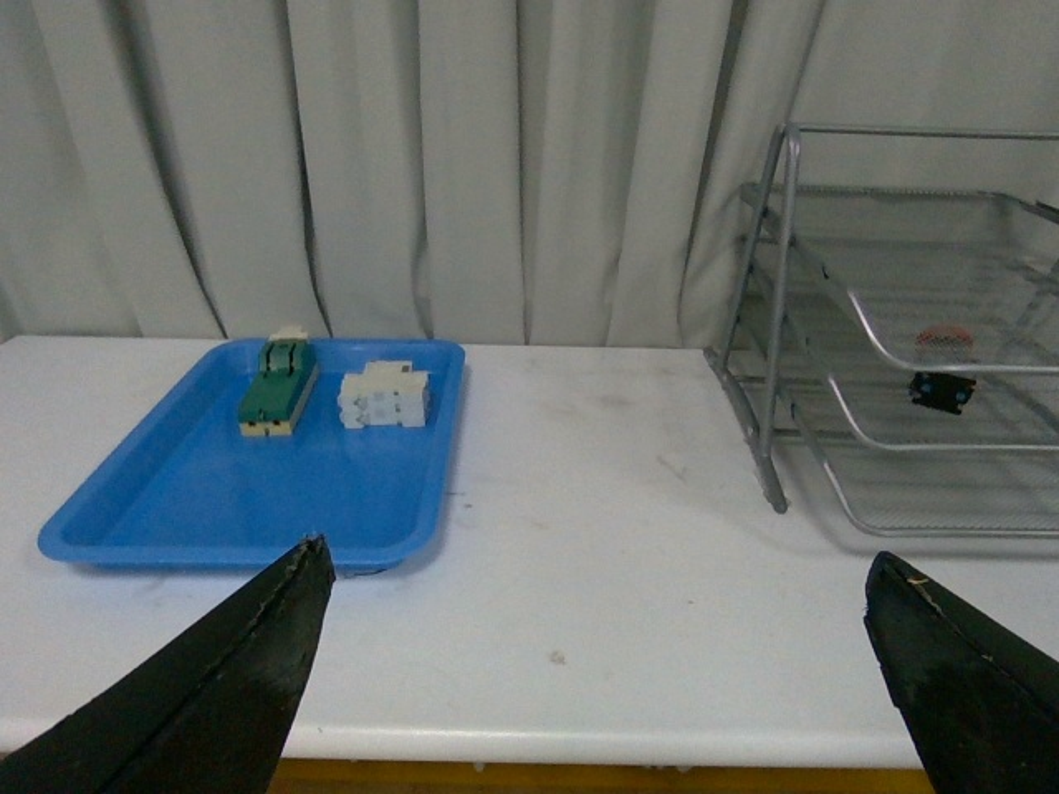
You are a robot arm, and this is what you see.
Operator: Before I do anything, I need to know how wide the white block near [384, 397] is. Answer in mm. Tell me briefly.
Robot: My estimate is 78 mm.
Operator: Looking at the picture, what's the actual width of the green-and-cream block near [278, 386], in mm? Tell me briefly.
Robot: 53 mm or so.
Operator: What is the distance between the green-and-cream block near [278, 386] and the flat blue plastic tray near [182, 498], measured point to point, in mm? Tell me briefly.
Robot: Straight line: 135 mm.
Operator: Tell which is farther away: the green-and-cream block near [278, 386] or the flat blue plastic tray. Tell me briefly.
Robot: I'd go with the green-and-cream block.
